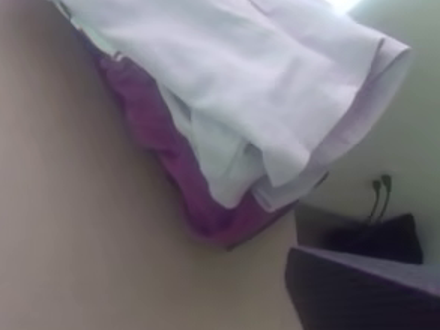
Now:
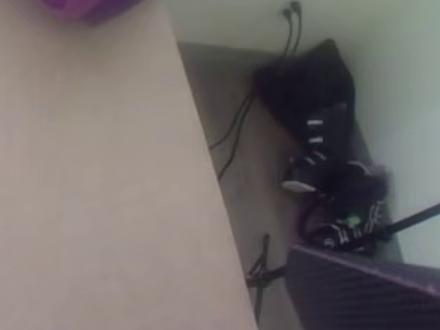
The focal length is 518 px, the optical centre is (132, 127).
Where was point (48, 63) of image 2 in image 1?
[178, 285]
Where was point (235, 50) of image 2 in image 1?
[319, 210]
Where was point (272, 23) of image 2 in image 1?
[360, 190]
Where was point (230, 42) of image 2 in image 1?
[314, 202]
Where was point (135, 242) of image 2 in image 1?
out of view
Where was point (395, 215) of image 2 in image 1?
out of view
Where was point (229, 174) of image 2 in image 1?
out of view
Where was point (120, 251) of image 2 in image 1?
out of view
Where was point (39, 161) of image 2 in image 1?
out of view
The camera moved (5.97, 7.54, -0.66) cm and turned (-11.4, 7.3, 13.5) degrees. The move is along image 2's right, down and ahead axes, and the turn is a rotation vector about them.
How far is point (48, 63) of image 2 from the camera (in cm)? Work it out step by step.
In image 1: (178, 285)
Lens distortion: too large to triangulate
Estimated depth ≈ 34.5 cm
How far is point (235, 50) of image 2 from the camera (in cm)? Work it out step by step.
In image 1: (319, 210)
Lens distortion: too large to triangulate
Estimated depth ≈ 159.5 cm
